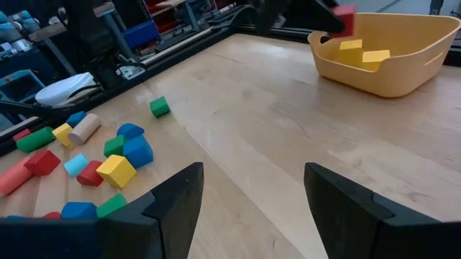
If this photo were turned upside down, which would then appear higher in it: the green cube at x=159, y=105 or the red block at x=44, y=162?
the red block
Which way, left or right in the image, would the red block at x=44, y=162 be shoved if the green cube at x=159, y=105 were pushed straight into it?
left
Pushing the green cube at x=159, y=105 over toward the red block at x=44, y=162: right or left, camera view?
left
Right or left: which direction should I push the yellow bin at x=416, y=36 to close its gap with the photo's centre line?
left
